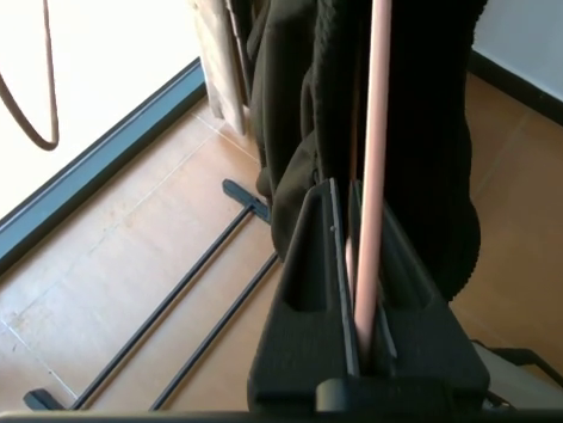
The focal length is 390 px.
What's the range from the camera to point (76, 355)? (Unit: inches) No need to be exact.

43

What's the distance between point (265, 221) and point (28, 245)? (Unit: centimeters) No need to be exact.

72

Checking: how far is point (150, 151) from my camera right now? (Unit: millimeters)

1379

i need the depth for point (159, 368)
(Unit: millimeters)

1076

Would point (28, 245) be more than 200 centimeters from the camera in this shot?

no

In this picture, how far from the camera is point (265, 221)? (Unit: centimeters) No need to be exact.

123

